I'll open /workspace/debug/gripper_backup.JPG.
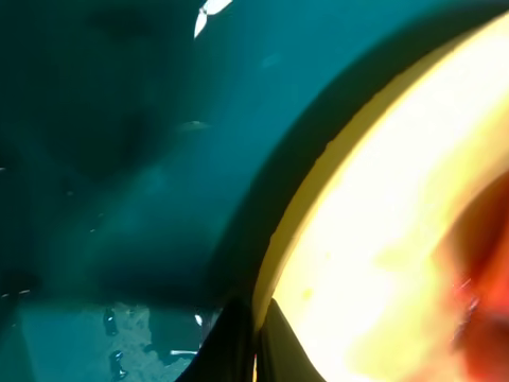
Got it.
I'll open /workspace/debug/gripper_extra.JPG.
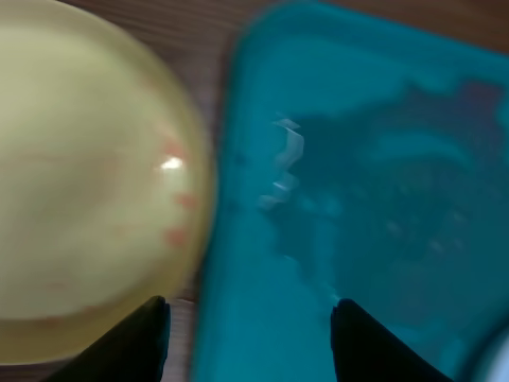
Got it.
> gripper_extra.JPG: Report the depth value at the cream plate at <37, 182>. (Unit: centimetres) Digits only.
19.0
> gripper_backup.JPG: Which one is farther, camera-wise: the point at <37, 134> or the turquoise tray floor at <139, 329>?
turquoise tray floor at <139, 329>
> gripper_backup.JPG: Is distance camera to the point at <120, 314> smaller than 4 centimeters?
No.
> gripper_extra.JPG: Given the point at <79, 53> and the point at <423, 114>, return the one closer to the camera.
point at <79, 53>
